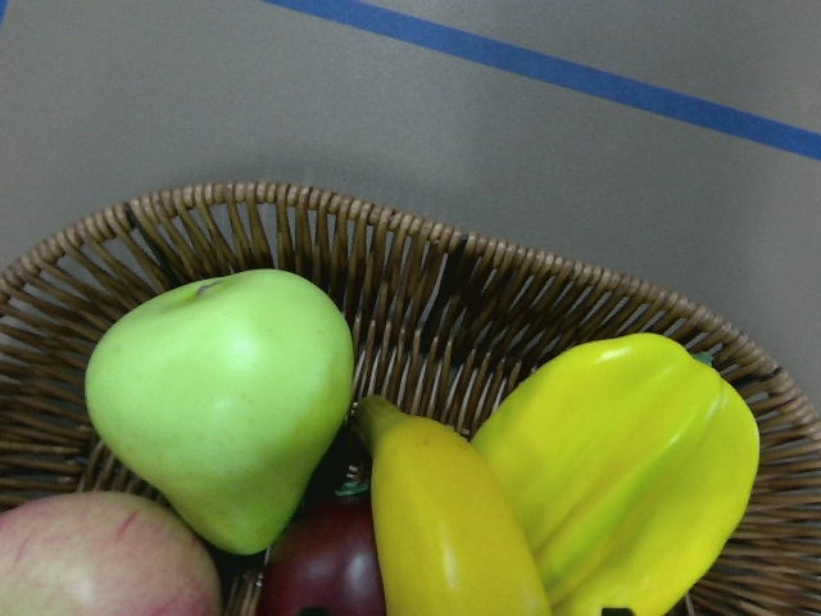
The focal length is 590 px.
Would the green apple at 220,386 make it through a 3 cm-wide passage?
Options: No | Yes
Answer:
No
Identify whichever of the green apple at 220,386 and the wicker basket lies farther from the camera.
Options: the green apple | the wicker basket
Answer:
the wicker basket
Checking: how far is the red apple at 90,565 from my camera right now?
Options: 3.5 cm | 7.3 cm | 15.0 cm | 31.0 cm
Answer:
15.0 cm
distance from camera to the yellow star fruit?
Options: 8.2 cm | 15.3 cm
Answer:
15.3 cm
